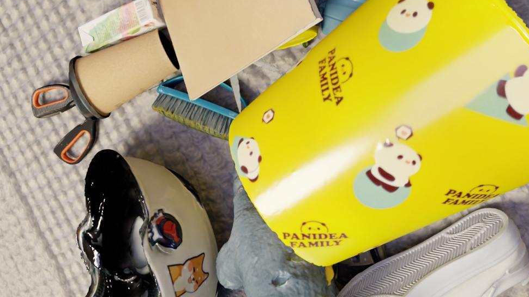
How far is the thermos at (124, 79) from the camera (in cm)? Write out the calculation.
Opposite edges: (72, 97), (177, 60)
True span across the view ≈ 14.9 cm
Apparent span = √((177 - 72)² + (97 - 60)²) = 111 px
Focal length ≈ 500 px
Distance from the camera = focal length · true span / apparent span = 500 · 14.9 / 111 = 67.1 cm
